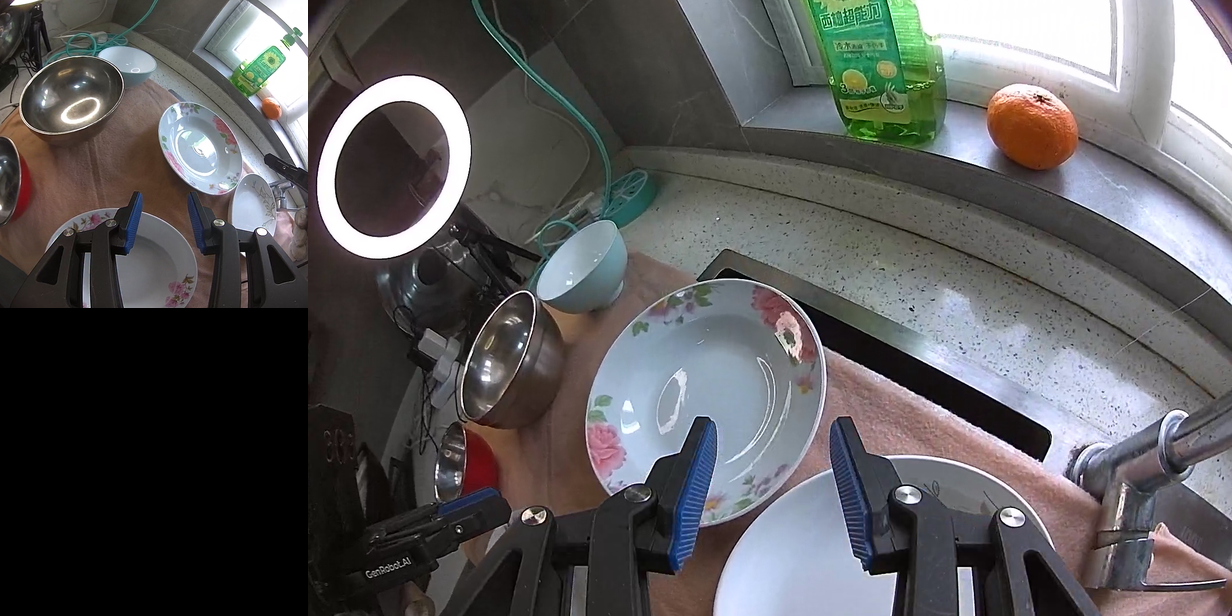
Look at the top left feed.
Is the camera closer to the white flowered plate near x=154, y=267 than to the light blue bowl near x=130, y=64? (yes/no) Yes
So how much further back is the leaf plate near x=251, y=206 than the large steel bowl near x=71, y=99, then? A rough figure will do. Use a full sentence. With the large steel bowl near x=71, y=99 set to zero depth, the leaf plate near x=251, y=206 sits at 73 mm.
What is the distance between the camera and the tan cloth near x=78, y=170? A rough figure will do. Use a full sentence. The depth of the tan cloth near x=78, y=170 is 181 mm.
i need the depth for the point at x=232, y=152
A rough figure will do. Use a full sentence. Relative to the camera, the point at x=232, y=152 sits at a depth of 262 mm.
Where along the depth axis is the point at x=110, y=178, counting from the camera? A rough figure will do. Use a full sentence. The point at x=110, y=178 has a depth from the camera of 190 mm.
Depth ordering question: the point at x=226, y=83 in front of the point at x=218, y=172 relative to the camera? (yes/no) No
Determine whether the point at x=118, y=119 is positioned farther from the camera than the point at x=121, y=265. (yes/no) Yes
